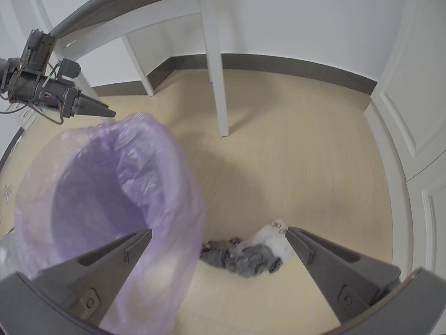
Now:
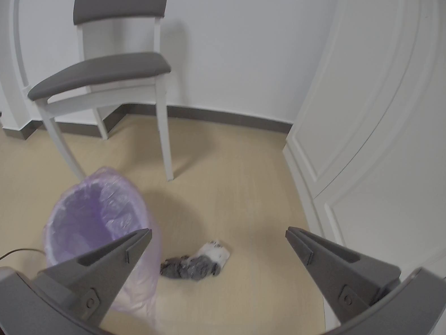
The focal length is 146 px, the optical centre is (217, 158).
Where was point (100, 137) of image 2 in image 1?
[145, 94]
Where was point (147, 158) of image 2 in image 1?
[196, 111]
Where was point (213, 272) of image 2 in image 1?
[272, 269]
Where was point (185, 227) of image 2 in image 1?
[240, 198]
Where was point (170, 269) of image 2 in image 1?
[212, 255]
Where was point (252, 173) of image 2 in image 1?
[329, 135]
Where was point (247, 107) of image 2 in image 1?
[319, 54]
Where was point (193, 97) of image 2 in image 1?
[251, 42]
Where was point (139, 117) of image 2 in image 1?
[190, 72]
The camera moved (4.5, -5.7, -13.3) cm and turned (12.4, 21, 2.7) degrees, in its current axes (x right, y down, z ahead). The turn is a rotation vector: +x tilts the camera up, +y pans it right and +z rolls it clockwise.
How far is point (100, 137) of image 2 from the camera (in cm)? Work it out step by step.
Same point in image 1: (145, 94)
Lens distortion: too large to triangulate
Estimated depth ≈ 70.5 cm
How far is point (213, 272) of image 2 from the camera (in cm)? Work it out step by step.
Same point in image 1: (272, 269)
Lens distortion: too large to triangulate
Estimated depth ≈ 33.0 cm
